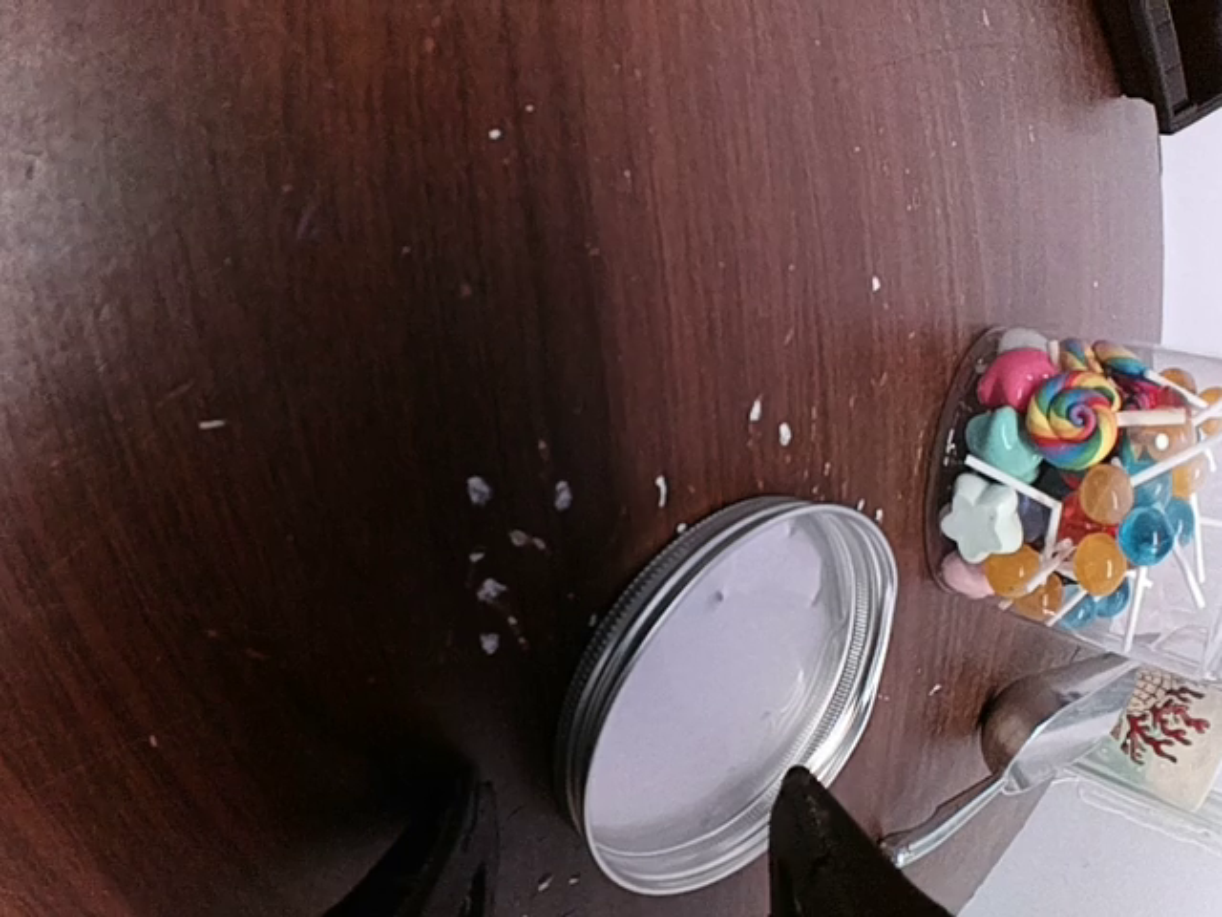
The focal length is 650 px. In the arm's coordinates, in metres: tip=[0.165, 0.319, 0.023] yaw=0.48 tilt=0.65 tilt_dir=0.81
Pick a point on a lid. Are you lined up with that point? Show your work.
Lid: at (732, 673)
Where the gripper would land, going straight down: (606, 778)
Gap right in the image ≈ 0.036 m
Gap up in the image ≈ 0.004 m
Image right, in the arm's axes = (cos(yaw), sin(yaw)) = (cos(0.48), sin(0.48)) = (0.887, 0.462)
Image up, in the arm's axes = (-sin(yaw), cos(yaw)) = (-0.462, 0.887)
Move = gap right × image right + gap up × image up = 0.036 × (0.887, 0.462) + 0.004 × (-0.462, 0.887) = (0.030, 0.020) m
New position = tip + move = (0.165, 0.319) + (0.030, 0.020) = (0.195, 0.339) m
Length of the move = √(0.030² + 0.020²) = 0.036 m
Lined up (within 0.02 m)? 0.036 ≥ 0.02, so no
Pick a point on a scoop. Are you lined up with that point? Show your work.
Scoop: at (1054, 715)
Where the gripper would land, going straight down: (606, 778)
Gap right in the image ≈ 0.204 m
Gap up in the image ≈ -0.082 m (measured in the arm's xy plane; from this camera angle, the point appears above the landing spot)
Image right, in the arm's axes = (cos(yaw), sin(yaw)) = (cos(0.48), sin(0.48)) = (0.887, 0.462)
Image up, in the arm's axes = (-sin(yaw), cos(yaw)) = (-0.462, 0.887)
Move = gap right × image right + gap up × image up = 0.204 × (0.887, 0.462) + (-0.082) × (-0.462, 0.887) = (0.219, 0.022) m
New position = tip + move = (0.165, 0.319) + (0.219, 0.022) = (0.384, 0.341) m
Length of the move = √(0.219² + 0.022²) = 0.220 m
Lined up (within 0.02 m)? 0.220 ≥ 0.02, so no
